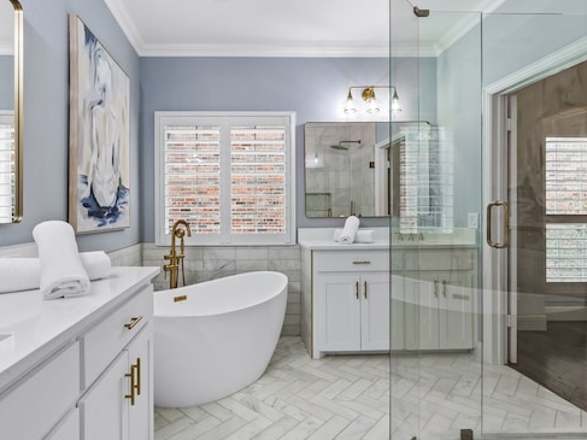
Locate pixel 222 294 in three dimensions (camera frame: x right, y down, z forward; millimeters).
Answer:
(-591, 612, 2849)

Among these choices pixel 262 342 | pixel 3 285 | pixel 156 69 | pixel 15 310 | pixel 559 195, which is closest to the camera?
pixel 15 310

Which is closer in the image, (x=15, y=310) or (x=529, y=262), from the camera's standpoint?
(x=15, y=310)

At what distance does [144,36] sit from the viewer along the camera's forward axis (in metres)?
2.81

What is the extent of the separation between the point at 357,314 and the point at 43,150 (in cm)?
226

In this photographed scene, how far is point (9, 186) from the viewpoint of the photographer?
1253mm

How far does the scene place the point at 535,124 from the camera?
1.45m

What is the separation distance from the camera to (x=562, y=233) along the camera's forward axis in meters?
1.38

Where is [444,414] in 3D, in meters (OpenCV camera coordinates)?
(0.65, 0.84, 1.59)

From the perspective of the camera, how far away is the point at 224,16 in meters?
2.59

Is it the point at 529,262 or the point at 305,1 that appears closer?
the point at 529,262

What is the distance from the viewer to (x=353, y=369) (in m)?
2.56

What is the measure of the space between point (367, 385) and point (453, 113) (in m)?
1.72

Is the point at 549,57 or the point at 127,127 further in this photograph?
the point at 127,127

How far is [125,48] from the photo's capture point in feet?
8.57

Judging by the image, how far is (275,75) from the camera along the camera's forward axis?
10.3ft

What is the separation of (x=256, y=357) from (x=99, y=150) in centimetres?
159

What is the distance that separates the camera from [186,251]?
2.99m

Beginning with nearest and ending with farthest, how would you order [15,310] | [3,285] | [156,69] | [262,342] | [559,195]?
[15,310] → [3,285] → [559,195] → [262,342] → [156,69]

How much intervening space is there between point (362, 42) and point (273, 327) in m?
2.48

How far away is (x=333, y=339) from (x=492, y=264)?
1462mm

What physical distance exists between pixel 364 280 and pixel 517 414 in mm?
1338

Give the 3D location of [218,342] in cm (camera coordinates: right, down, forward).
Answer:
(-44, 71, 200)
